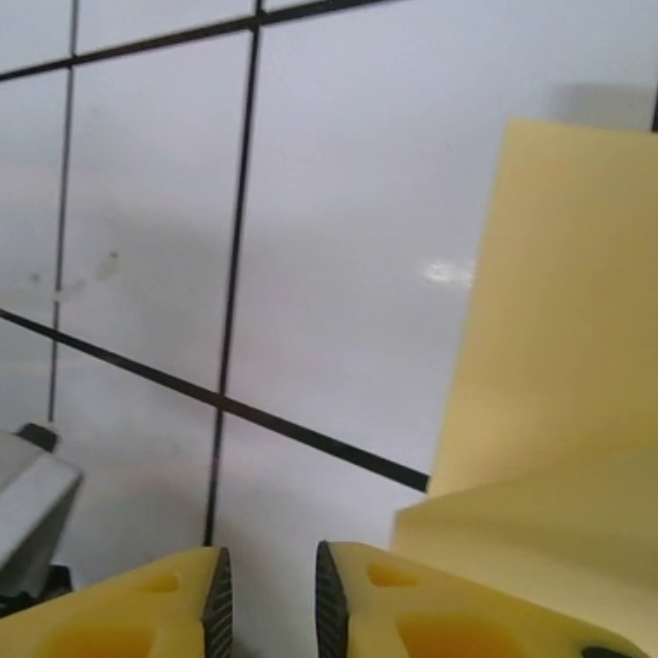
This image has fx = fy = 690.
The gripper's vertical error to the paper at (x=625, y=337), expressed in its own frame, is 2.1 centimeters up.
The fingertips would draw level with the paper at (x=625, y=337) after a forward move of 3.1 centimeters.
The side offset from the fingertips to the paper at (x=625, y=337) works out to 5.8 centimeters to the right.
